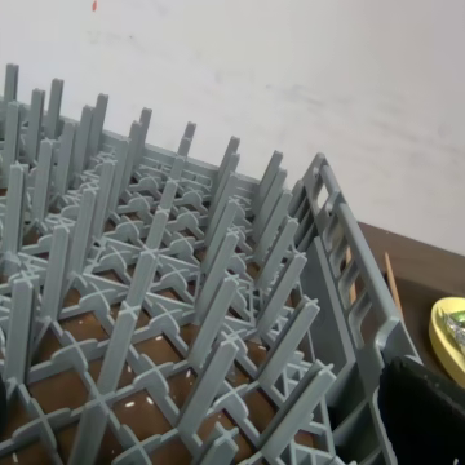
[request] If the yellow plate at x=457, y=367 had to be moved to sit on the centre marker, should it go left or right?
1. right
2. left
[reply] 2
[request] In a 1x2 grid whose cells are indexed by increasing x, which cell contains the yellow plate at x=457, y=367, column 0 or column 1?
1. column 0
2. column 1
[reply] 2
